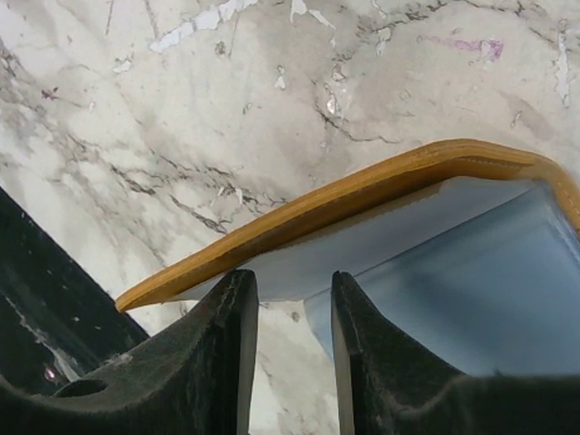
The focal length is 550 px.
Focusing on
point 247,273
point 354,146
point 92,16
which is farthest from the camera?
point 92,16

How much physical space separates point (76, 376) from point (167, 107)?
0.18m

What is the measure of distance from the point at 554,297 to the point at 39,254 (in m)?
0.27

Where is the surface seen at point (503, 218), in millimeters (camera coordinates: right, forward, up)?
(63, 159, 0)

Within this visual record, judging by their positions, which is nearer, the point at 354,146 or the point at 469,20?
the point at 469,20

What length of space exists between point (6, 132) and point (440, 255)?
25.4cm

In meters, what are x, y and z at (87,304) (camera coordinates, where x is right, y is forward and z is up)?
(-0.110, 0.302, -0.048)

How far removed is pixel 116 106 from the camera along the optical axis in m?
0.25

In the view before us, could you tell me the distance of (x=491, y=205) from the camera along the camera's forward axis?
15.7cm

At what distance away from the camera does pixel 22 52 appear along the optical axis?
0.28 metres

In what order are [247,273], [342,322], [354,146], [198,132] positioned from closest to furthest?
[342,322], [247,273], [354,146], [198,132]

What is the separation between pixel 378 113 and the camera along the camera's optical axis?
0.18m

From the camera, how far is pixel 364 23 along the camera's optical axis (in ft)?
0.58

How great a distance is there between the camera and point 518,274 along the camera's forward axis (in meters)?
0.16

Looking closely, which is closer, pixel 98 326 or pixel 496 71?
pixel 496 71

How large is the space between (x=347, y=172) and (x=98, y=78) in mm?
136

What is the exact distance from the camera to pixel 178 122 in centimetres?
23.4

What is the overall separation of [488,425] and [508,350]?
15.2 cm

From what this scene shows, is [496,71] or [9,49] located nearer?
[496,71]

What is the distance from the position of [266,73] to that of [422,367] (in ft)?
0.48

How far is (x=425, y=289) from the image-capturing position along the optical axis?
0.18 metres

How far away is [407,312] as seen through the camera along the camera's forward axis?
0.19m

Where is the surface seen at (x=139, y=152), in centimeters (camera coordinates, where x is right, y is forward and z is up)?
(-6.9, 25.2, 3.0)
